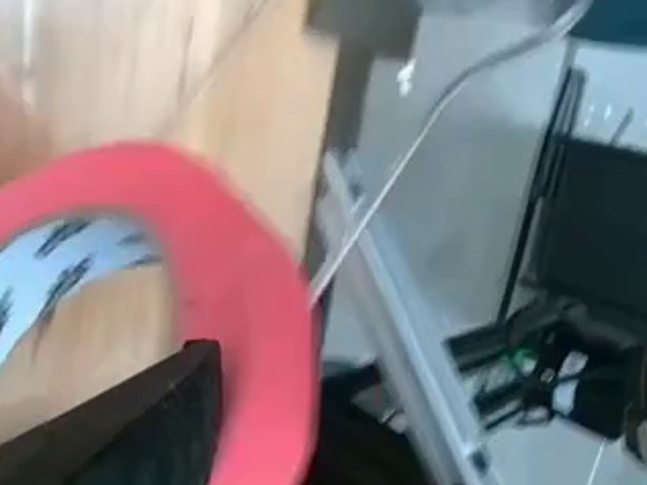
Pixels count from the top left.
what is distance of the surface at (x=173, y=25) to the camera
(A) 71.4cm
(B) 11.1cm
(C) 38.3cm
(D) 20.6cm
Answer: (D)
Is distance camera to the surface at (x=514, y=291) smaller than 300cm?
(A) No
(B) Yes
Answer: (B)
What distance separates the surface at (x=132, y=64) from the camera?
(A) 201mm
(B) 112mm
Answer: (A)
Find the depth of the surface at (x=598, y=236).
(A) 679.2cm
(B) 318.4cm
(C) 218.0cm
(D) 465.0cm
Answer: (C)
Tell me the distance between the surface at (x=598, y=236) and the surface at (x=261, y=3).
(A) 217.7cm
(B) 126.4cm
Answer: (A)
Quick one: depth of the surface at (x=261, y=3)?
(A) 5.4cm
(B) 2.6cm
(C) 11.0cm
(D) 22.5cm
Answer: (D)
